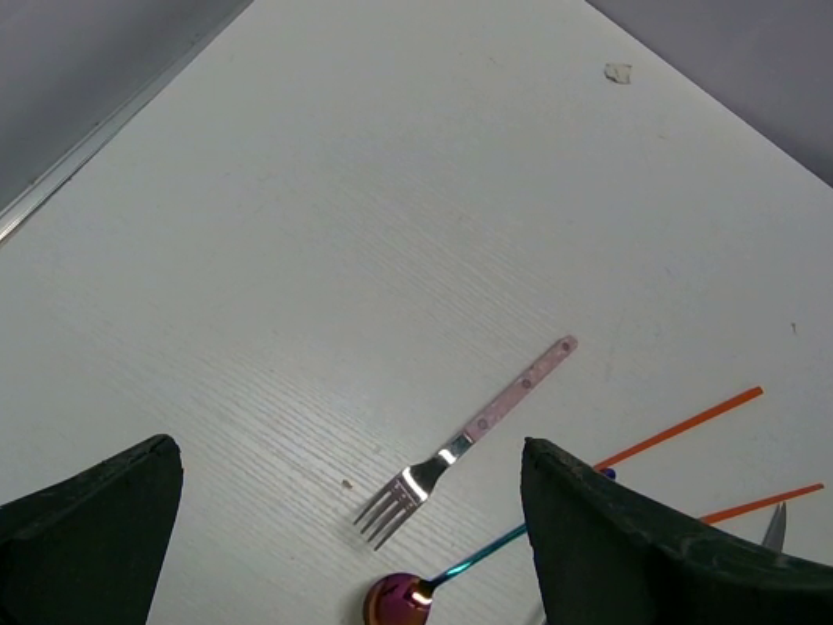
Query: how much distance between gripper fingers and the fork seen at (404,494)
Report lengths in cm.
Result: My estimate: 24.4 cm.
